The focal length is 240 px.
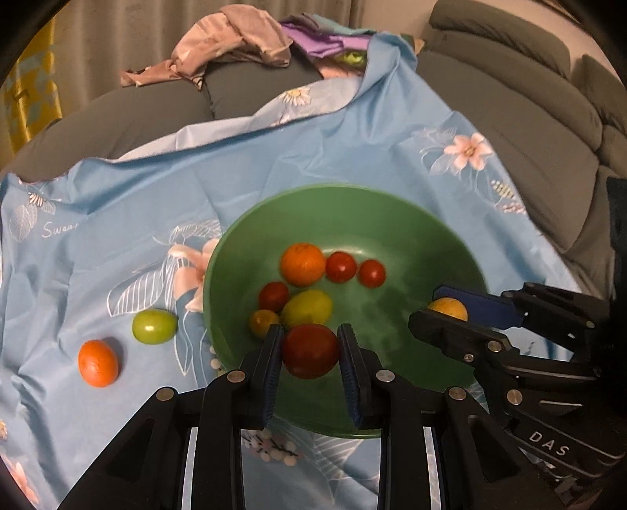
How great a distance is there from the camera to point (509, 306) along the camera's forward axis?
0.10 metres

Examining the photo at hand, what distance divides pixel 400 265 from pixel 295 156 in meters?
0.23

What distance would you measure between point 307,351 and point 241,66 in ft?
1.82

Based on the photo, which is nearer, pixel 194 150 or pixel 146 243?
pixel 146 243

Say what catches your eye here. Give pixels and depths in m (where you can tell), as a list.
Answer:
- green fruit [154, 326]: 0.174 m
- large red tomato [311, 350]: 0.102 m
- green bowl [411, 235]: 0.223 m
- blue floral cloth [314, 150]: 0.377 m
- yellow-green fruit [306, 308]: 0.189 m
- grey sofa [510, 118]

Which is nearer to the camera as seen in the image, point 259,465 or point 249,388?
point 249,388

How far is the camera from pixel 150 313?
0.579 feet

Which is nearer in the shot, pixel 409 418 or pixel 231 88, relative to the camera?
pixel 409 418

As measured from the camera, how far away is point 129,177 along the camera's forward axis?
326 mm

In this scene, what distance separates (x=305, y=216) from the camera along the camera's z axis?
0.742ft

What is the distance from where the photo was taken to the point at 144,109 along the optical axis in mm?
300

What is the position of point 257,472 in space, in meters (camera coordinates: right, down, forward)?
(-0.039, 0.142, 0.121)

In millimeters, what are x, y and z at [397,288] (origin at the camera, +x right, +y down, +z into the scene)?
(87, 20, 237)

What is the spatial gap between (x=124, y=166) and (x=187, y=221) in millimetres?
217

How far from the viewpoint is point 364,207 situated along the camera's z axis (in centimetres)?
23.0

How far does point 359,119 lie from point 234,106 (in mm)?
272

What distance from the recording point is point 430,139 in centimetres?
45.6

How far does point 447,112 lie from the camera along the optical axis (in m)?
0.44
